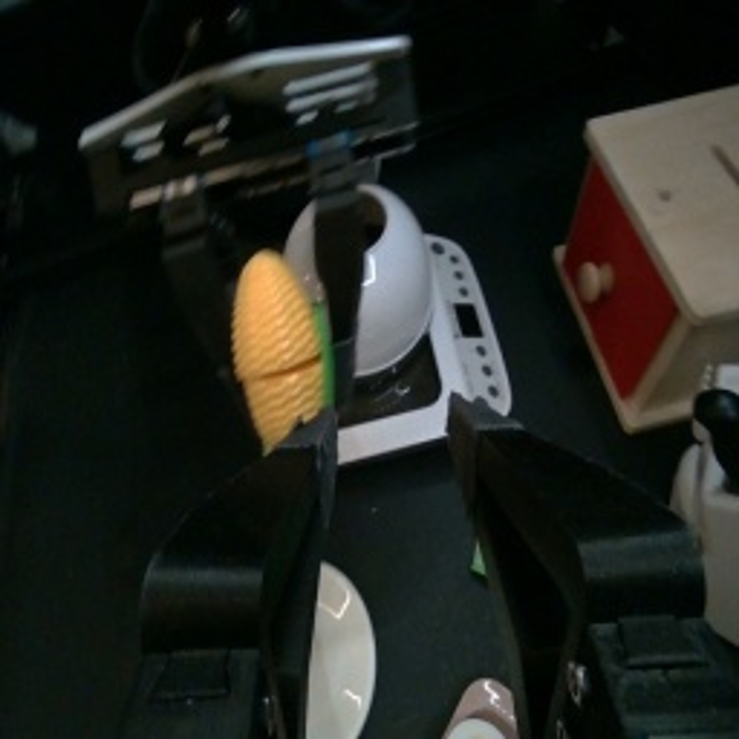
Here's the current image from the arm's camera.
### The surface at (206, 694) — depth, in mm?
67 mm

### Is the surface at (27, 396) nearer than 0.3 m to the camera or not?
no

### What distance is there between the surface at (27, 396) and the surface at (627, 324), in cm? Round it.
55 cm

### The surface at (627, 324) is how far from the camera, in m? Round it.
0.34 m

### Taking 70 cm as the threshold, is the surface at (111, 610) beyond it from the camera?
no

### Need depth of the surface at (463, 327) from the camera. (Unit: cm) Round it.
39 cm

